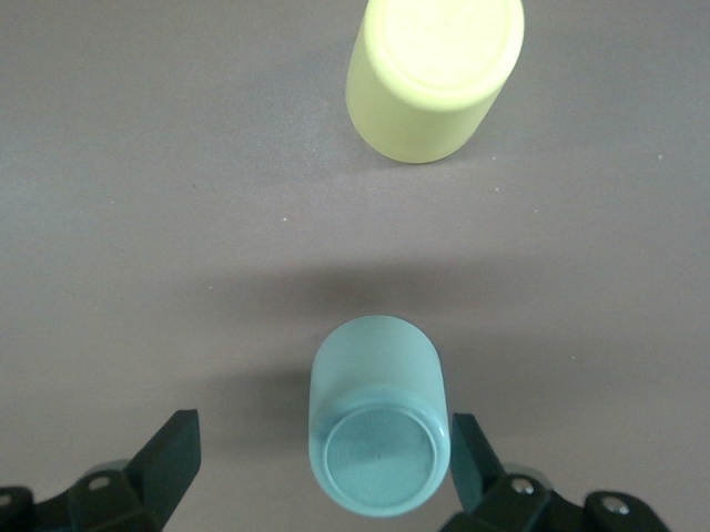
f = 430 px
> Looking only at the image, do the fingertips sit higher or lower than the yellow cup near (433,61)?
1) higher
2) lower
2)
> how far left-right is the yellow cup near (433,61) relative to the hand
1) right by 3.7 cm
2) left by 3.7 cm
1)
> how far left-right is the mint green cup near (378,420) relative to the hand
Right by 1.9 cm.
